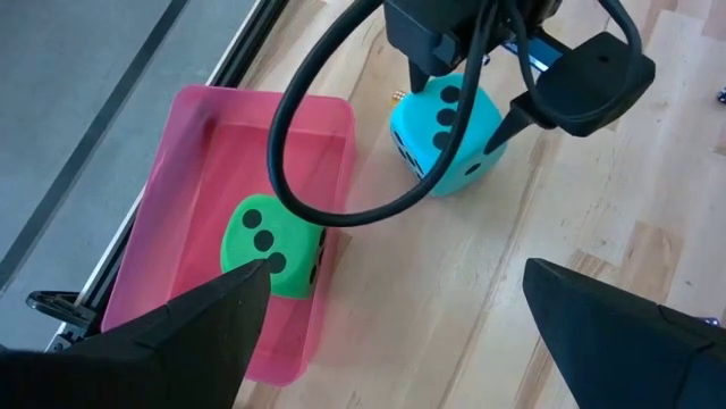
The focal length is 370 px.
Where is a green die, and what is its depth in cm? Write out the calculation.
Position in the image: (268, 234)
Endpoints: (228, 224), (316, 265)
Apparent size = sqrt((316 - 228)^2 + (265 - 224)^2) = 97 px
Real size: about 8.2 cm
Distance = focal length * real size / apparent size = 370 * 8.2 / 97 = 31.3 cm
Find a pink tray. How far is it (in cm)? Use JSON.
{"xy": [210, 166], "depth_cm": 41.7}
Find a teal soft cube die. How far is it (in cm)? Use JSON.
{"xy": [424, 113], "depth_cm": 31.5}
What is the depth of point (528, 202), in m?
0.362
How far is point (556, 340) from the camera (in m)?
0.092
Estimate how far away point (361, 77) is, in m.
0.421
